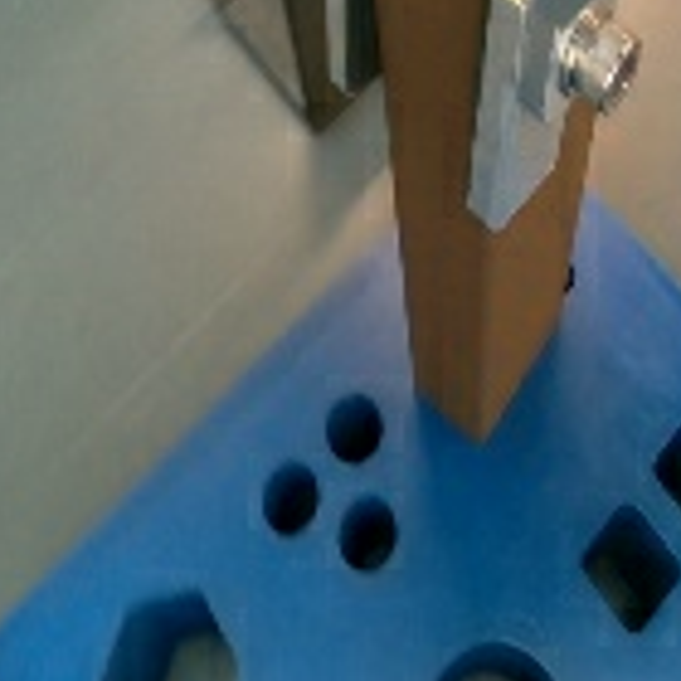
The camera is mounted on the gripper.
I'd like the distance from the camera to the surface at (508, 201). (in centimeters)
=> roughly 14.5 cm
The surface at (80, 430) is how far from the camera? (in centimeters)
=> roughly 32.2 cm
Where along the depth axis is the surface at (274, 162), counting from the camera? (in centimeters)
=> roughly 35.4 cm
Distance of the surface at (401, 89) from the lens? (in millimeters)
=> roughly 155 mm
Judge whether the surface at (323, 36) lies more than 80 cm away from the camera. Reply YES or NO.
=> NO
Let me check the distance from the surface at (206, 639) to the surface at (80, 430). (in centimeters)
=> roughly 8.7 cm
